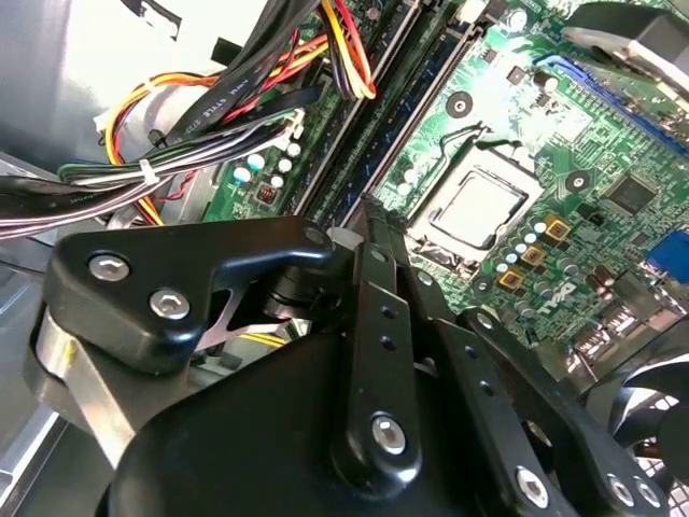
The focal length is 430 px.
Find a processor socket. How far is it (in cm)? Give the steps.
Pixel: (484, 193)
Endpoints: (430, 257), (511, 160)
Size in the image = √((511 - 430)² + (257 - 160)²) = 126 px
Real size ≈ 6.3 cm
Distance = focal length × real size / size in the image = 430 × 6.3 / 126 = 21.5 cm
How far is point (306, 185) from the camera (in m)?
0.195
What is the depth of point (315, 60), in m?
0.163
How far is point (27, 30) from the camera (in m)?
0.188
